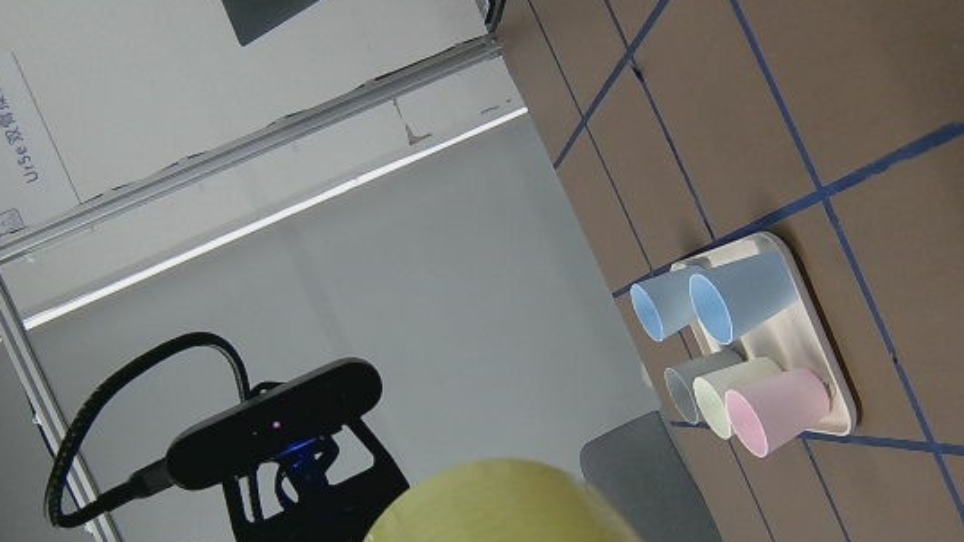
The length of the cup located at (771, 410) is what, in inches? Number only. 4.0
